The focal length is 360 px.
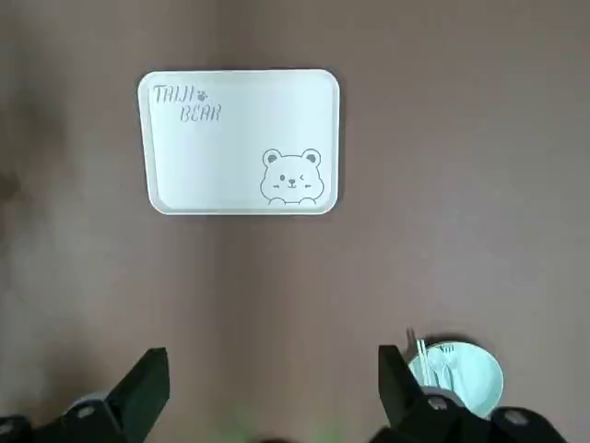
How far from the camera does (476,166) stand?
56.3 centimetres

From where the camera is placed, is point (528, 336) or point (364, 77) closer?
point (364, 77)

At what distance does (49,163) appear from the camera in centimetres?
58.1

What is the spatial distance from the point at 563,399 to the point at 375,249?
0.467m

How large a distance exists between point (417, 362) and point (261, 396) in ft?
0.979

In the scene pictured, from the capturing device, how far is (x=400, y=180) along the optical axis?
57.2cm

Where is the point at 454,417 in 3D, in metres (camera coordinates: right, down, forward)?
(0.041, 0.050, 0.091)

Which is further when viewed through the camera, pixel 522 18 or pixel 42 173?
pixel 42 173

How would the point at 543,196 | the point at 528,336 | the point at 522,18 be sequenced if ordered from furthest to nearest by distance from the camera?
the point at 528,336 > the point at 543,196 > the point at 522,18

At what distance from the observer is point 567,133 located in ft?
1.793

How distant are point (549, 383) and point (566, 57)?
0.560 meters

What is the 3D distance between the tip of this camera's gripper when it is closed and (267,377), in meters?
0.566

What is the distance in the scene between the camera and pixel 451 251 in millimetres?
599

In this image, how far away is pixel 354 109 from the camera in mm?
548

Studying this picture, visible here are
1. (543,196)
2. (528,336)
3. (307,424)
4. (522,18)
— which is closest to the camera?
(522,18)

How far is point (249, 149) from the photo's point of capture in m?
0.566

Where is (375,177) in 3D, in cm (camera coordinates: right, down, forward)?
(12.7, -7.3, 57.2)

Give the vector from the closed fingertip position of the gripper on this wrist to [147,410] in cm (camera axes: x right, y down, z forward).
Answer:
(-4.1, 0.8, -3.6)

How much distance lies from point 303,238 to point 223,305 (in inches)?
7.42

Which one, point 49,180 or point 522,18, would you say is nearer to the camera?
point 522,18

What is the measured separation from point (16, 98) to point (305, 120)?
45.6 centimetres

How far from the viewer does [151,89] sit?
54.7 cm

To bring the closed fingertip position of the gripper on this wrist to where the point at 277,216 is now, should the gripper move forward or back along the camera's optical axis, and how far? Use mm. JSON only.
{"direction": "forward", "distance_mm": 437}

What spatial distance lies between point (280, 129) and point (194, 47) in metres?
0.176

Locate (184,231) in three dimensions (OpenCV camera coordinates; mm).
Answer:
(-188, 14, 603)

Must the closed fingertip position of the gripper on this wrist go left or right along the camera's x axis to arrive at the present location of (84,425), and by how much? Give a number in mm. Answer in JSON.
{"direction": "left", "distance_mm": 45}

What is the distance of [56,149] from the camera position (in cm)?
57.5
